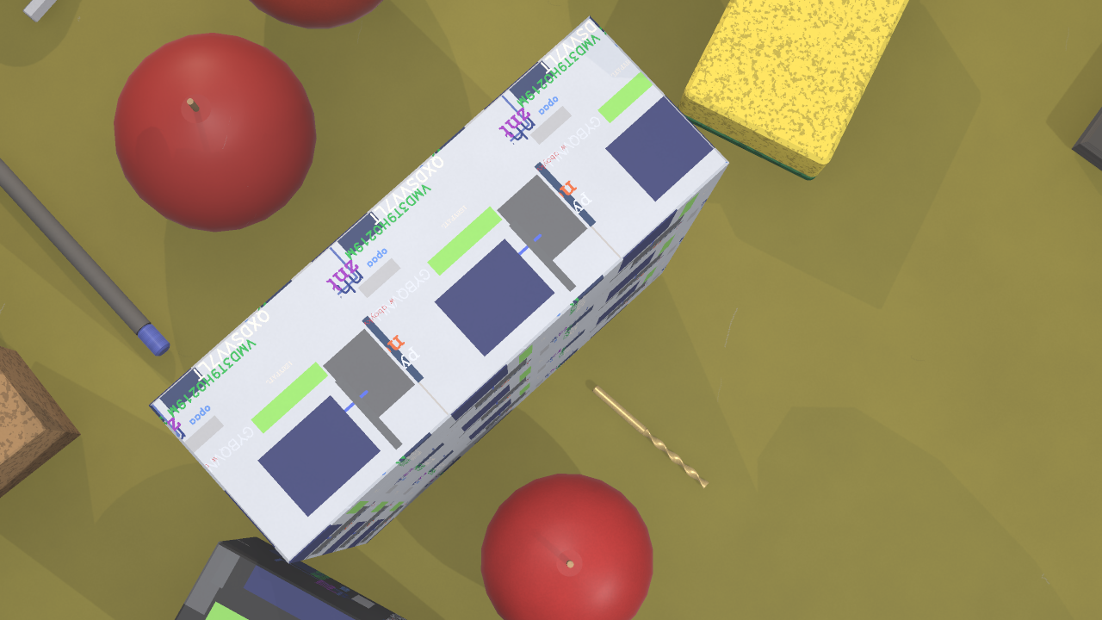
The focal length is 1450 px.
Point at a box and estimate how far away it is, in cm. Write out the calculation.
Pixel: (447, 300)
Edges: (231, 497), (673, 105)
Size in pixels = √((673 - 231)² + (497 - 105)²) = 591 px
Physical size ≈ 17.2 cm
Distance from the camera = focal length × physical size / size in pixels = 1450 × 17.2 / 591 = 42.2 cm
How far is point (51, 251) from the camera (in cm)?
63.0
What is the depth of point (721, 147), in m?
0.642
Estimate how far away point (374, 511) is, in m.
0.492
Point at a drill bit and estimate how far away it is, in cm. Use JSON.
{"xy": [646, 432], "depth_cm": 62.2}
